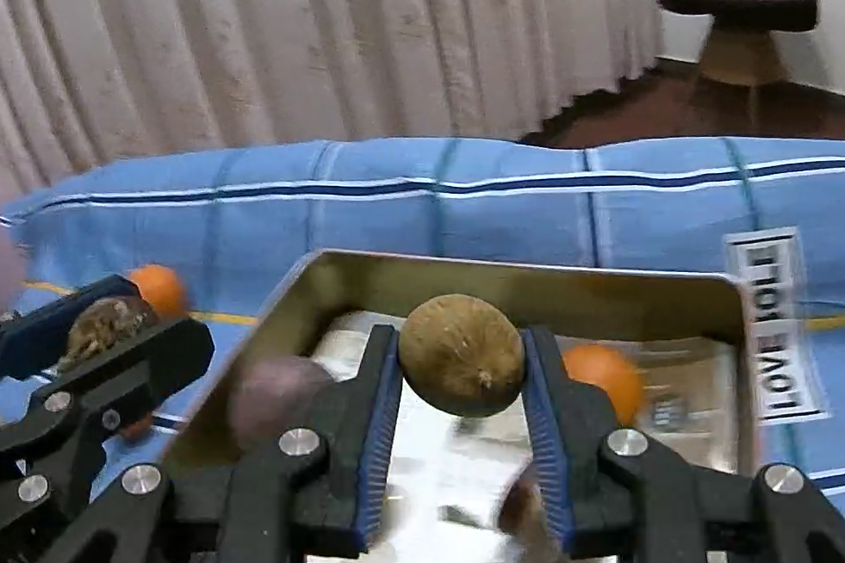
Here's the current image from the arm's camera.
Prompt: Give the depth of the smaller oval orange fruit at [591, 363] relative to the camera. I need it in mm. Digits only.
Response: 182

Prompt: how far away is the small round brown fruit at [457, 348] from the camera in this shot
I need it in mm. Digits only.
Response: 104

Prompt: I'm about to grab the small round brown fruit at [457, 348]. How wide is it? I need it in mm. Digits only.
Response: 26

